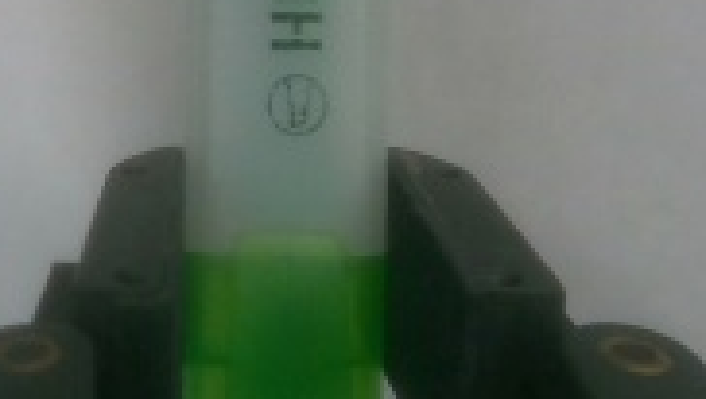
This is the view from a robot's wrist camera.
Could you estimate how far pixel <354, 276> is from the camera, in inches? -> 3.2 inches
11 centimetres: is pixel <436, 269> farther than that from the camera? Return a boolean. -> false
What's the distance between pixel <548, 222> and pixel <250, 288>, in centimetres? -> 8.3 centimetres
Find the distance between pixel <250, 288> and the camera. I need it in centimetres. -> 8.0 centimetres
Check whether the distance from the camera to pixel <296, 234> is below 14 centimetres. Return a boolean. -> true
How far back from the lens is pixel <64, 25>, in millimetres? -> 143 millimetres
